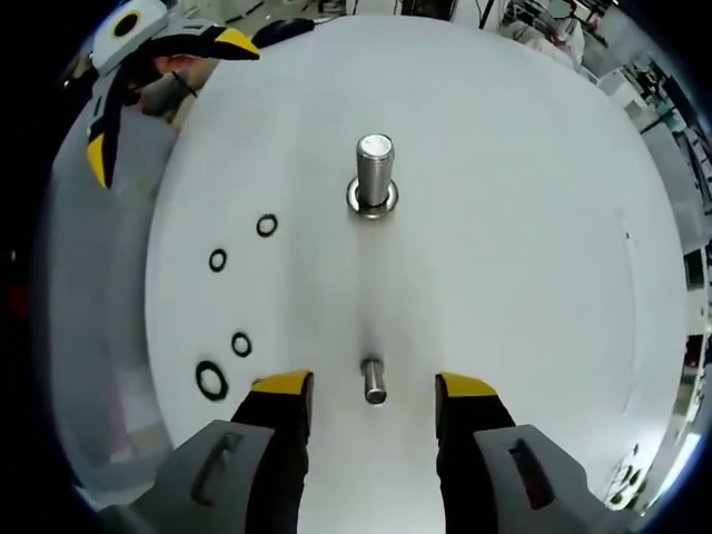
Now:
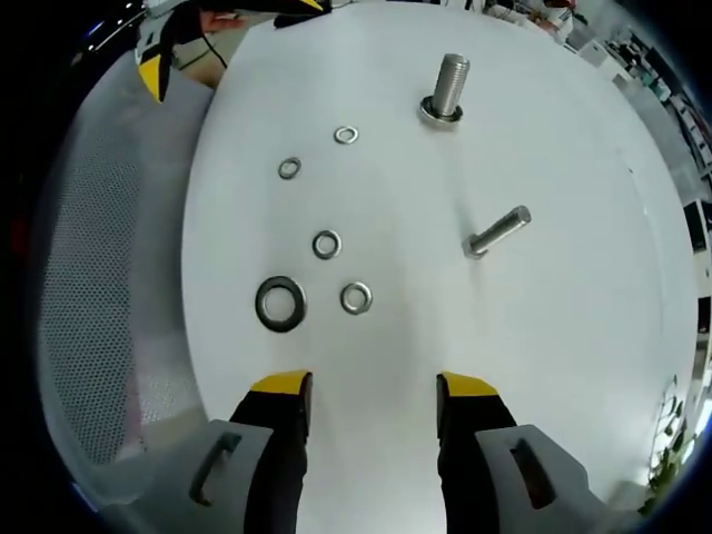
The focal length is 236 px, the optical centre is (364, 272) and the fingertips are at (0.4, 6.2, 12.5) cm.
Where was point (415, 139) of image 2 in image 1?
[341, 236]
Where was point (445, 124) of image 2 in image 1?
[375, 218]
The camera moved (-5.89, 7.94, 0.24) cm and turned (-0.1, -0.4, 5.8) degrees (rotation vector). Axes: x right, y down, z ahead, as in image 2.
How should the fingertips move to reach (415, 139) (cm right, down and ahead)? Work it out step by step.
Match in image 1: (341, 236)
Lens distortion: too large to triangulate
Estimated depth ≈ 15.9 cm
Right of the camera ≈ 3.9 cm
Down from the camera ≈ -10.3 cm
From the fingertips = (right, down, depth) - fingertips = (3.9, -10.3, 15.9) - (0.4, 6.2, 12.5) = (3.5, -16.5, 3.4) cm
Is that point where the fingertips would close? no
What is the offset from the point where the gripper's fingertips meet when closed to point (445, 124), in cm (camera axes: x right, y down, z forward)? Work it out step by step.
Match in image 1: (375, 218)
Lens distortion: too large to triangulate
Estimated depth ≈ 14.7 cm
Right of the camera ≈ 6.2 cm
Down from the camera ≈ -11.3 cm
From the fingertips = (right, down, depth) - fingertips = (6.2, -11.3, 14.7) - (0.4, 6.2, 12.5) = (5.8, -17.5, 2.2) cm
Is that point where the fingertips would close? no
